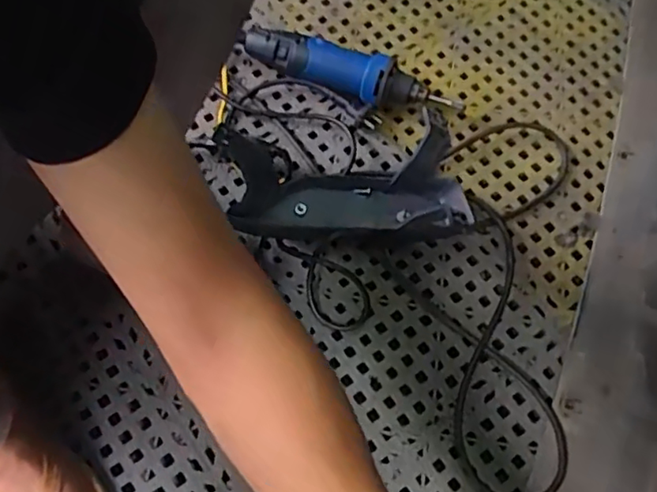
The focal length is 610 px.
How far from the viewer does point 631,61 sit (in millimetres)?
800

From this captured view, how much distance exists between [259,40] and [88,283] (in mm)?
361

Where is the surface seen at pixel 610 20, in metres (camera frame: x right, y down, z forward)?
(0.383, -0.307, 0.826)

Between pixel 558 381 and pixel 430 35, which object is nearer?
pixel 558 381

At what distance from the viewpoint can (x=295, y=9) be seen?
83.5cm

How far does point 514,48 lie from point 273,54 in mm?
319

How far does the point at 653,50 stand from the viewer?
801 millimetres

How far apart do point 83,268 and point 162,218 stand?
1.473ft

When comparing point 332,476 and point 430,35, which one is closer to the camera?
point 332,476

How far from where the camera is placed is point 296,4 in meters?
0.84

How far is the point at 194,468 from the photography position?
0.60 meters

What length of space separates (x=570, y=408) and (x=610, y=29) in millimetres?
516

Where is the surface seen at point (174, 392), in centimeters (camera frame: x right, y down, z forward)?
(-16.2, 15.3, 63.1)

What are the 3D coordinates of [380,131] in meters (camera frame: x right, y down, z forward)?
(0.065, -0.143, 0.761)

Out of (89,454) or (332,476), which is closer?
(332,476)

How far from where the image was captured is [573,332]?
2.153 feet

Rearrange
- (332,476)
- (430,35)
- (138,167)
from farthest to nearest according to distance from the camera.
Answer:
(430,35), (332,476), (138,167)

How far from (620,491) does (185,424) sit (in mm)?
438

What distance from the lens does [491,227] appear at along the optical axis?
0.71 meters

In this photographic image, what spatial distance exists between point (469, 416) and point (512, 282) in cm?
16.1

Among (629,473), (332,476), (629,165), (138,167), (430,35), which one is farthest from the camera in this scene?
(430,35)

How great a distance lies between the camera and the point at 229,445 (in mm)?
360

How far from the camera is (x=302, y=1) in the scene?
84.1 centimetres
